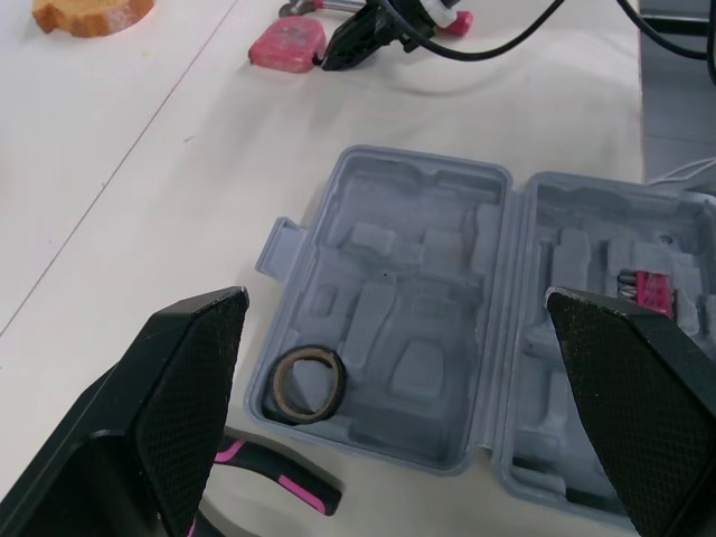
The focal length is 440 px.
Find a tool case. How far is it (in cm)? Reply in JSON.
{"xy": [426, 263], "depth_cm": 27.2}
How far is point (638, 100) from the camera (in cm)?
33.8
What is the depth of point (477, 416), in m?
0.215
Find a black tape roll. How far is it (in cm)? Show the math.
Location: (286, 413)
Opposite edges: (266, 383), (345, 386)
Apparent size = √((345 - 266)² + (386 - 383)²) = 79 px
True size ≈ 4.3 cm
Depth = focal length · true size / apparent size = 440 · 4.3 / 79 = 23.9 cm
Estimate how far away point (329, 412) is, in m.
0.229
